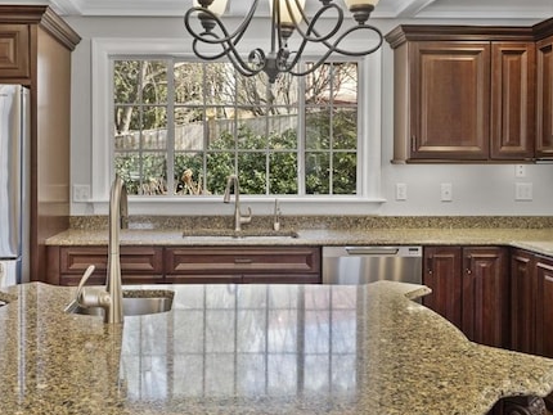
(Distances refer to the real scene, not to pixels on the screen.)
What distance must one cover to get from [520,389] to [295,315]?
713 mm

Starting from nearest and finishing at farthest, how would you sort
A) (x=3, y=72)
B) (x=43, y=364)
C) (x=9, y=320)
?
1. (x=43, y=364)
2. (x=9, y=320)
3. (x=3, y=72)

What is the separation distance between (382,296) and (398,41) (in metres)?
2.43

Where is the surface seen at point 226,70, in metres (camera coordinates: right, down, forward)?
(-0.36, -1.01, 4.28)

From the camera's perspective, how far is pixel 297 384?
4.10 feet

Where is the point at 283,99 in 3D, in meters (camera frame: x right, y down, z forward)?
(0.05, -0.79, 4.34)

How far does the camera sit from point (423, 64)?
155 inches

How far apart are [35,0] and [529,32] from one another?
3.23 m

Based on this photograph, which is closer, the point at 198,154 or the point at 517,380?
the point at 517,380

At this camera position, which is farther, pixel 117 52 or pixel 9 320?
pixel 117 52

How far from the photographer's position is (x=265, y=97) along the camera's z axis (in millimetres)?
4324

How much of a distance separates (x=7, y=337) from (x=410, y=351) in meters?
1.06

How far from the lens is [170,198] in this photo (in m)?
4.19

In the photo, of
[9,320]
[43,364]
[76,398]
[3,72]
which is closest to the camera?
[76,398]

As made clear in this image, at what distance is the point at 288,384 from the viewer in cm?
125

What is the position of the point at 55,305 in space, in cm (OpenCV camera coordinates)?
(-73, 33, 195)

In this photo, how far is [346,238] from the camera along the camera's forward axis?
3722 millimetres

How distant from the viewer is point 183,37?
4.11 m

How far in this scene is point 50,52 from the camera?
11.7 ft

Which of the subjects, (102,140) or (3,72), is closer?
(3,72)

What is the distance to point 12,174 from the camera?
3.15 metres

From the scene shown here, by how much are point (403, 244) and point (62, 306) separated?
2267 millimetres

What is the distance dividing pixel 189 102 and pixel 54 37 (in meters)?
1.06
